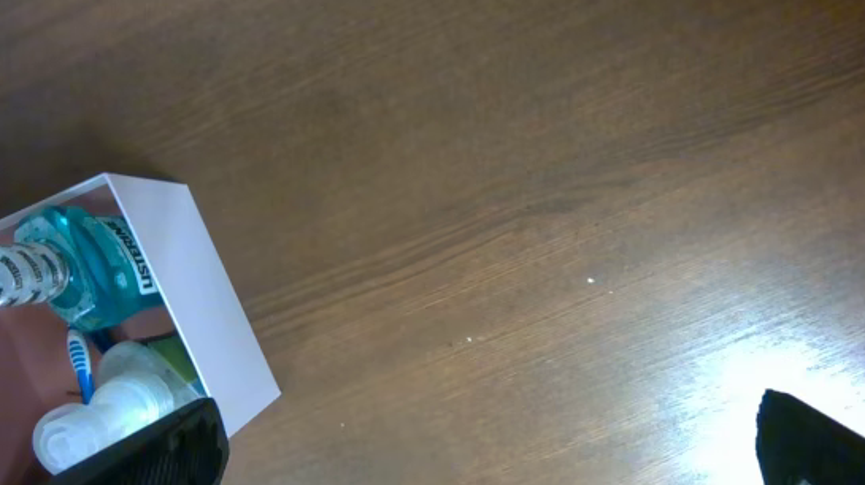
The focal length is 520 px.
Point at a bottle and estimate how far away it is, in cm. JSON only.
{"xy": [72, 265], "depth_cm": 28.5}
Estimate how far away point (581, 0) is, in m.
0.413
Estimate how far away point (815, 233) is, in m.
0.413
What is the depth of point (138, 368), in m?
0.318
